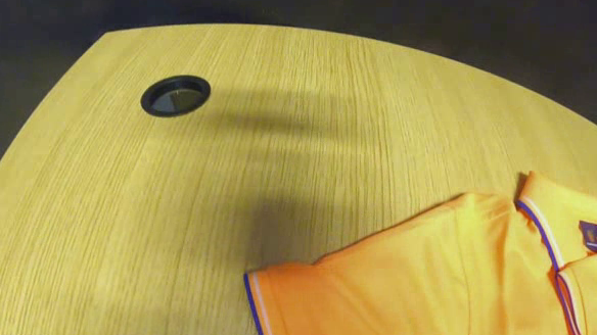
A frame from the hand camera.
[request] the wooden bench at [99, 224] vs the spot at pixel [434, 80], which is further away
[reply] Farther: the spot at pixel [434, 80]
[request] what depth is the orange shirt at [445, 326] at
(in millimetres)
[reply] Depth: 155 millimetres.
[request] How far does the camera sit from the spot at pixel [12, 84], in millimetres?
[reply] Somewhere near 282 millimetres.
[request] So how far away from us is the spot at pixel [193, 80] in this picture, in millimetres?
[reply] It's about 268 millimetres away.
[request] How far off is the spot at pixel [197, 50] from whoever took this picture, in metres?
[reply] 0.303 metres, roughly.
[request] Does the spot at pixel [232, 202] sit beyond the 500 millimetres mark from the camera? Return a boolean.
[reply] false
